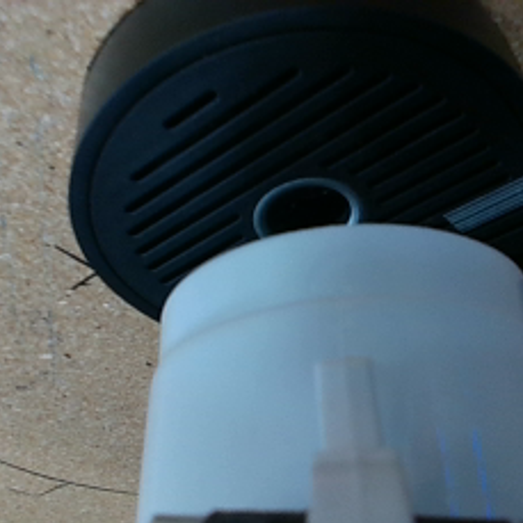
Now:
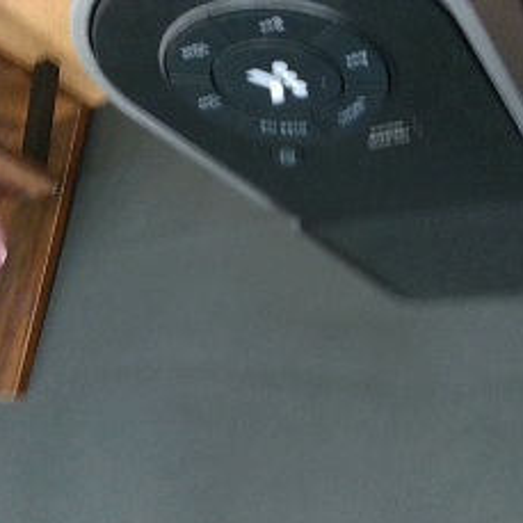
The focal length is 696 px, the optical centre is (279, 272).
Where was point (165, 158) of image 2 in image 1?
out of view
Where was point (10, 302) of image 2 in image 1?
out of view
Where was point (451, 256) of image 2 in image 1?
out of view
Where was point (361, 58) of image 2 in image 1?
out of view
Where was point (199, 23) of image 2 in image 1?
out of view
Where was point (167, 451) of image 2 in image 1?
out of view
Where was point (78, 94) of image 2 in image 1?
out of view
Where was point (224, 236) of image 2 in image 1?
out of view
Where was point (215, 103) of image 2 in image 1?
out of view
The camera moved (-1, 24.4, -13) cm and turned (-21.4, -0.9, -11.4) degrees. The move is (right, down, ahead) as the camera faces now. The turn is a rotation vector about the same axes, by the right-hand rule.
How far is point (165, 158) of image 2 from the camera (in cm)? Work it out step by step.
Same point in image 1: out of view, so can't triangulate
Depth by eye ≈ 74.5 cm
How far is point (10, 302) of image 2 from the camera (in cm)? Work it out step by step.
Same point in image 1: out of view, so can't triangulate
Depth by eye ≈ 81.1 cm
